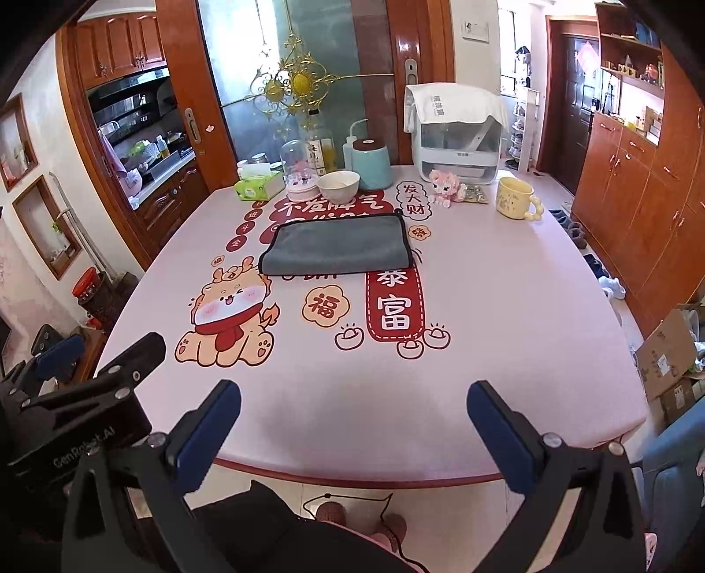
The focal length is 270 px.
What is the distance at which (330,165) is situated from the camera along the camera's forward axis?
793 mm

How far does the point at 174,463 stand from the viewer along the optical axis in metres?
0.057

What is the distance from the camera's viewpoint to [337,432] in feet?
1.051

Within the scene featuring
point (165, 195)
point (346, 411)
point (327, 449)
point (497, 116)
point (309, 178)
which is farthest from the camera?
point (165, 195)

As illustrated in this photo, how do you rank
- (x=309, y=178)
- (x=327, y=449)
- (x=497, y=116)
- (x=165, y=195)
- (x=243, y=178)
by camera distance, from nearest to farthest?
(x=327, y=449) < (x=497, y=116) < (x=309, y=178) < (x=243, y=178) < (x=165, y=195)

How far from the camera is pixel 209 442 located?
0.078 m

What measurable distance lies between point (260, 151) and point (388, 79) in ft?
1.717

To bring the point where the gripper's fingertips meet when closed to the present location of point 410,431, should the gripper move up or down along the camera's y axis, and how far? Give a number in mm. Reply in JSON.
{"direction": "down", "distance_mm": 127}

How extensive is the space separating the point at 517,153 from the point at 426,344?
3250 mm

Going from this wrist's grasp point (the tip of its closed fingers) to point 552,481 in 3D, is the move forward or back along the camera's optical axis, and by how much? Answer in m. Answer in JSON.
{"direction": "back", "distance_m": 0.082}

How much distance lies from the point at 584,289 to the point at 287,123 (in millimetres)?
1012

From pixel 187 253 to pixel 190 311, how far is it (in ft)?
0.815

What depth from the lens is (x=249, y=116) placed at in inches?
29.14

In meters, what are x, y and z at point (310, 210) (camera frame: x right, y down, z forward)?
(-0.115, -0.248, 0.684)

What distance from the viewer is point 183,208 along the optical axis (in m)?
1.598

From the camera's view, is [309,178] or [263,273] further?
[309,178]

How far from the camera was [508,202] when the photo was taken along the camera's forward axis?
21.55 inches

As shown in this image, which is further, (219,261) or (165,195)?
(165,195)

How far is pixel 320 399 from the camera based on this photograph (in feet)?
1.156

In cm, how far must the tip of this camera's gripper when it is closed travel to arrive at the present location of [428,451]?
23.7

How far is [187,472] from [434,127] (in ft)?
2.612

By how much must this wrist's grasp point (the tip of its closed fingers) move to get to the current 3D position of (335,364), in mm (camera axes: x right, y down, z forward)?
(-27, 53, 256)

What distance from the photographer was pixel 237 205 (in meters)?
0.783

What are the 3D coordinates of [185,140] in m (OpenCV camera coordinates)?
(-1.387, -1.342, 1.599)

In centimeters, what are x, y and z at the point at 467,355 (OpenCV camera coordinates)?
(16.8, 7.8, 36.8)

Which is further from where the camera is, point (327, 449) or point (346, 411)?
point (346, 411)

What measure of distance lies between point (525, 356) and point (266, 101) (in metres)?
1.032
